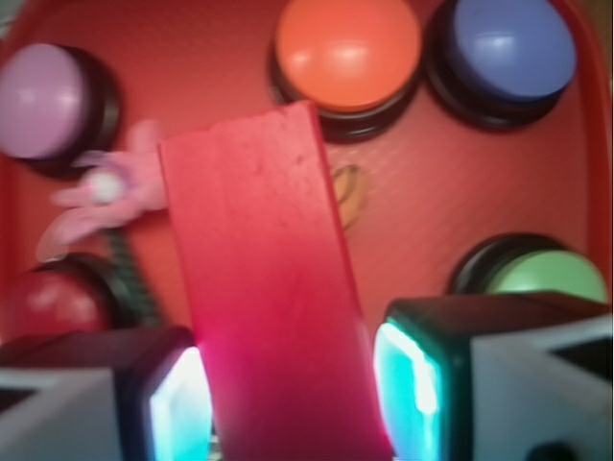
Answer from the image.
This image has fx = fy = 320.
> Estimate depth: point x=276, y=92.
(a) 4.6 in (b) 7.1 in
(b) 7.1 in
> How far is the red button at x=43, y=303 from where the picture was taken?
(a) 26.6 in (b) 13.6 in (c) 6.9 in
(c) 6.9 in
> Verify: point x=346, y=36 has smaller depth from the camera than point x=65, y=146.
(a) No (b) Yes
(b) Yes
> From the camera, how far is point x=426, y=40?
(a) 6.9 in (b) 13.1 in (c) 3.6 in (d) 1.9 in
(a) 6.9 in
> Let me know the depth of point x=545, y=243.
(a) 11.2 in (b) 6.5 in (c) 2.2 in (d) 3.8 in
(b) 6.5 in
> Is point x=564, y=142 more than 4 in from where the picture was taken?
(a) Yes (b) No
(a) Yes
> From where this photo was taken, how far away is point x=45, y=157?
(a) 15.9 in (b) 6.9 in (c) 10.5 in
(b) 6.9 in
